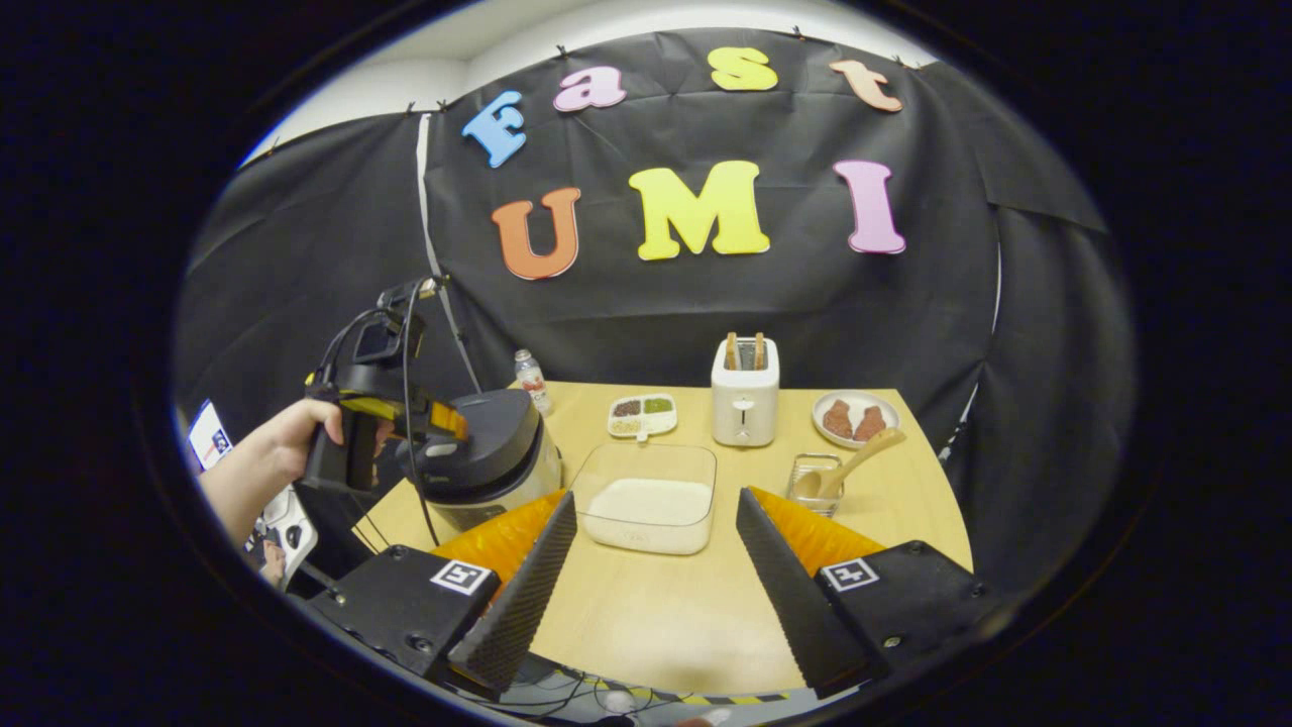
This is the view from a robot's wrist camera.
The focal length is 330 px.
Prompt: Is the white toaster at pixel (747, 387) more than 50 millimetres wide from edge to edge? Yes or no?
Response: yes

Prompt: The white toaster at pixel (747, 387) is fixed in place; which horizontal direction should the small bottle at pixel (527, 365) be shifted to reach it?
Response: right

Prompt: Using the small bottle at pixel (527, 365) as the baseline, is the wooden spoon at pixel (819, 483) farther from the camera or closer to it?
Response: closer

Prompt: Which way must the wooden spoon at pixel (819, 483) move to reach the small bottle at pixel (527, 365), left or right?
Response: left

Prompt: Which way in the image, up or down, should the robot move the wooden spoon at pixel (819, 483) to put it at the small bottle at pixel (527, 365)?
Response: up

